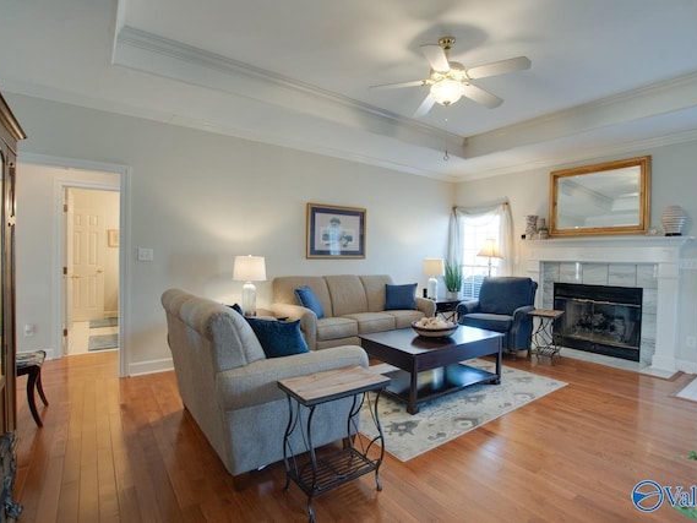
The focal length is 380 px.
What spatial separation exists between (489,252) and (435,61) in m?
3.48

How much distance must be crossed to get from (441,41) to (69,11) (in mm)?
2425

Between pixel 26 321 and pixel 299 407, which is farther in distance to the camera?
pixel 26 321

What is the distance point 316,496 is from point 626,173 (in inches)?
192

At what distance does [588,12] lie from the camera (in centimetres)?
250

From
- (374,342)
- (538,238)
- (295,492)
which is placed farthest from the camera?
(538,238)

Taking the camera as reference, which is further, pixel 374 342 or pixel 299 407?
pixel 374 342

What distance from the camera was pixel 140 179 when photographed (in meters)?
3.88

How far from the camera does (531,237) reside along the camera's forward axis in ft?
17.5

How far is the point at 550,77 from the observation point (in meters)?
3.39

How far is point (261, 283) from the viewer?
185 inches

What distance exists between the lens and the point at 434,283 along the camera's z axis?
573 centimetres

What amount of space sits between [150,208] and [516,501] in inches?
154

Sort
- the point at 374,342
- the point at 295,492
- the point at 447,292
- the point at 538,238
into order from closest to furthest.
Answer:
the point at 295,492, the point at 374,342, the point at 538,238, the point at 447,292

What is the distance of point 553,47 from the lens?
2906mm

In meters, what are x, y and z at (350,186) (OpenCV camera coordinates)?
(0.04, -1.06, 5.44)

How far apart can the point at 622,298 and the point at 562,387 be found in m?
1.78

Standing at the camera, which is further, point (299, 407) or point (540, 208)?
point (540, 208)

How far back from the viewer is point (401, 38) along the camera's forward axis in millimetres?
2871

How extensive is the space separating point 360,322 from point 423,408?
1497mm

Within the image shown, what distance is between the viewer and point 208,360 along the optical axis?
213 cm

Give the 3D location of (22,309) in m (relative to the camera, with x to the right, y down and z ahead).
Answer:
(-3.49, 0.51, 4.22)

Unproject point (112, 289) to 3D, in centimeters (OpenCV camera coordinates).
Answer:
(-425, 51, 704)
